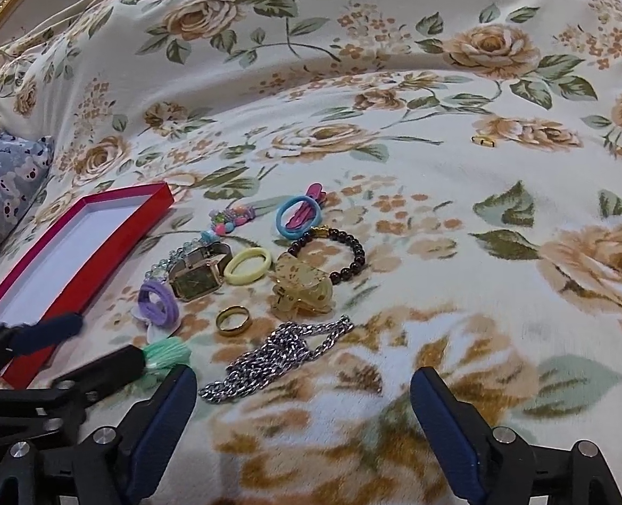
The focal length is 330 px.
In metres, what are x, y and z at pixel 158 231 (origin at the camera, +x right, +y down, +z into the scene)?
(-0.173, -0.026, 0.344)

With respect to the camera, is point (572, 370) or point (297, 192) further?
point (297, 192)

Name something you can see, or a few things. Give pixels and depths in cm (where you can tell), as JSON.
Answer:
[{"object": "dark bead bracelet", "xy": [350, 242]}, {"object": "red box", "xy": [103, 256], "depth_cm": 28.1}, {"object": "silver chain", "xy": [273, 357]}]

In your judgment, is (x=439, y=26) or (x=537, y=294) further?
(x=439, y=26)

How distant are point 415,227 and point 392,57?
45.6 cm

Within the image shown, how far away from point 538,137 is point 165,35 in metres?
0.706

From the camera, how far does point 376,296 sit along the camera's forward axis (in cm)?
19.3

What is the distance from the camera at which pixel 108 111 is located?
1.983ft

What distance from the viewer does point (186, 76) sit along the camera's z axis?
581 millimetres

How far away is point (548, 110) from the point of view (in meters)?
0.391

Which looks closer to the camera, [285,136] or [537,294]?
[537,294]

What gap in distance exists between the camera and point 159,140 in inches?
23.95

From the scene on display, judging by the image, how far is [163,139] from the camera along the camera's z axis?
608mm

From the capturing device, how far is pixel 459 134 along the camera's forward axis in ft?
1.151

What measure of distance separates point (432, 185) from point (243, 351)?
0.705 ft

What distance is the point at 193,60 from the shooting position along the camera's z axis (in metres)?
0.568

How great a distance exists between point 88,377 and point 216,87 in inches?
24.33

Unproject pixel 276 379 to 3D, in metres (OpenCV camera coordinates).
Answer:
(-0.017, 0.065, 0.160)
